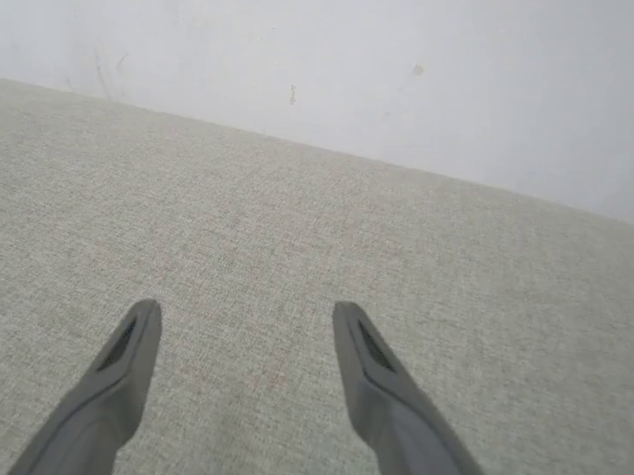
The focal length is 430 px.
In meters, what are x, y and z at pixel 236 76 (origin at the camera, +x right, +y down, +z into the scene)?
(-0.095, -0.186, 0.518)

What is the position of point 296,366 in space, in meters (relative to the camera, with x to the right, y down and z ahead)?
(-0.007, 0.044, 0.143)

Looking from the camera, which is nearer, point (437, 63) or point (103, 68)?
point (437, 63)

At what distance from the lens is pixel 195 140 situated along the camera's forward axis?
0.311 meters

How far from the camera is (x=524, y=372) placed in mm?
162

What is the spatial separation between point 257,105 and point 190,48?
10.1cm

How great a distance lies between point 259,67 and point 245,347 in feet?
1.407

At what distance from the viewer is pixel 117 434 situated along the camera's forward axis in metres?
0.075

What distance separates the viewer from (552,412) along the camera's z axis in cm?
14.8

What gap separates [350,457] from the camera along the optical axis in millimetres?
120

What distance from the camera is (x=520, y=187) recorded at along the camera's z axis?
492 millimetres

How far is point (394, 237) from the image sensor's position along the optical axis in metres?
0.230

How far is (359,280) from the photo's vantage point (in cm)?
19.0

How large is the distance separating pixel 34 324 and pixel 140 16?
488mm

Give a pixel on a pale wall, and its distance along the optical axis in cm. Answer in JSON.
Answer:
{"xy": [389, 49], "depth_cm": 46.4}

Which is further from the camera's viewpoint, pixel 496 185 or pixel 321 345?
pixel 496 185

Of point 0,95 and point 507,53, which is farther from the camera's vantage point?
point 507,53

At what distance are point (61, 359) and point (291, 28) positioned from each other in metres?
0.437
